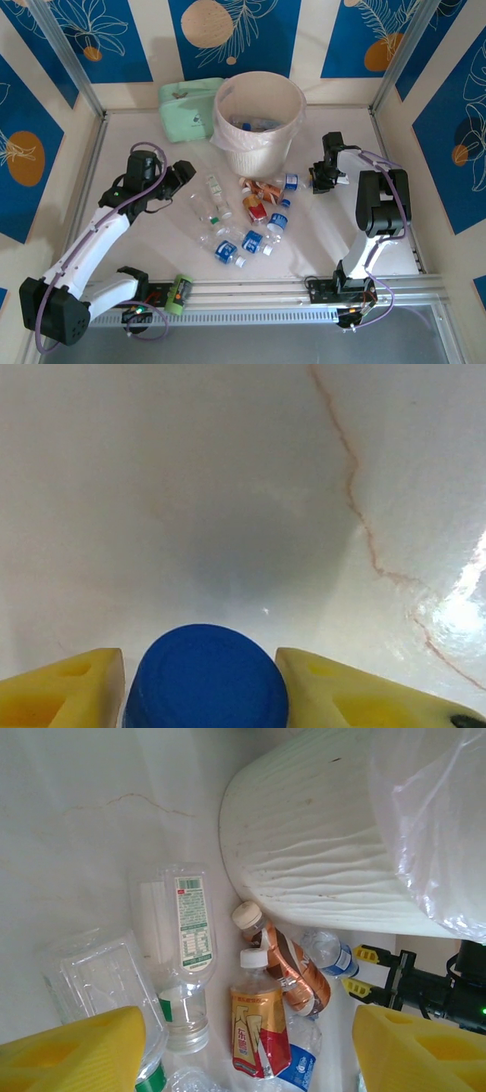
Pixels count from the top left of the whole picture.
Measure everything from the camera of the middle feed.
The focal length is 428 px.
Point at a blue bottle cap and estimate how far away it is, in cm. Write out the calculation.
Pixel: (205, 697)
Opposite edges: (127, 700), (288, 700)
Apparent size = 288 − 127 = 161 px
Real size ≈ 2.9 cm
Distance = focal length × real size / apparent size = 428 × 2.9 / 161 = 7.7 cm
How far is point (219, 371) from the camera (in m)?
0.070
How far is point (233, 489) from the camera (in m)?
0.083
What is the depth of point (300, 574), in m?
0.092
